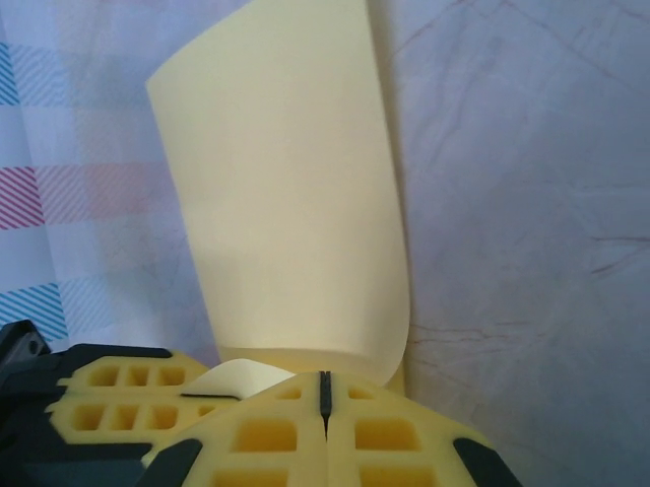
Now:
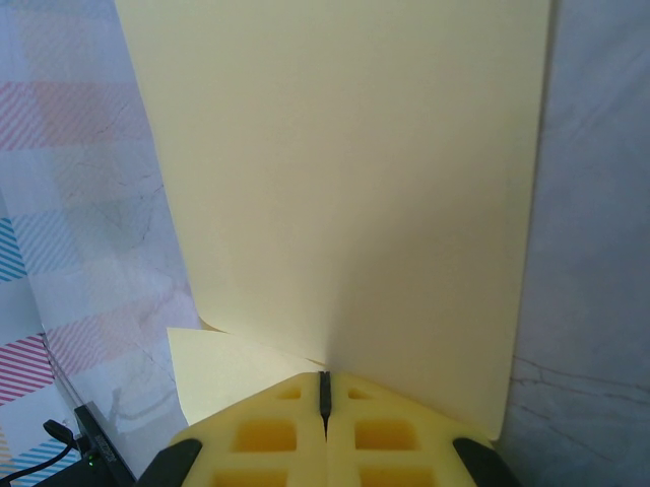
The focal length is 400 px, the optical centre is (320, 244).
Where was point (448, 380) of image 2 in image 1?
[380, 353]
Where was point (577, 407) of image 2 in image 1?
[449, 353]
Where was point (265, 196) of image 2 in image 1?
[258, 235]
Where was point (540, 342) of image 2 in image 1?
[424, 311]
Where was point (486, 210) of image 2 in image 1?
[384, 227]
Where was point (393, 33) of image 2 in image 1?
[325, 124]
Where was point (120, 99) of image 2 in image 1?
[158, 173]
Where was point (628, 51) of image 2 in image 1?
[432, 131]
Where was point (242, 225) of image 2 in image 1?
[244, 259]
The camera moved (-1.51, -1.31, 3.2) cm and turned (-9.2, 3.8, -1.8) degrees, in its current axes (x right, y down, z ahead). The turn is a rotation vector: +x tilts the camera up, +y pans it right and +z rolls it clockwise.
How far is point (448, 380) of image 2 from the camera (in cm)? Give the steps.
Match in image 1: (380, 353)
Lens distortion: small
Corrected for the turn = (380, 353) rotated by (9.2, -3.8, 1.8) degrees = (349, 287)
Disparity in x = 349 - 448 = -99 px
Pixels from centre = 349 - 320 = 29 px
Depth = (focal length * move right - pixels from centre * move ahead) / disparity = (400 * (-1.51) - 29 * 3.2) / (-99) = (-604 - 92.8) / (-99) = -696.8 / (-99) = 7.0 cm
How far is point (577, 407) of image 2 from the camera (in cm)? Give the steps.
Match in image 1: (449, 353)
Lens distortion: small
Corrected for the turn = (449, 353) rotated by (9.2, -3.8, 1.8) degrees = (415, 288)
Disparity in x = 415 - 577 = -162 px
Pixels from centre = 415 - 320 = 95 px
Depth = (focal length * move right - pixels from centre * move ahead) / disparity = (400 * (-1.51) - 95 * 3.2) / (-162) = (-604 - 304) / (-162) = -908 / (-162) = 5.6 cm
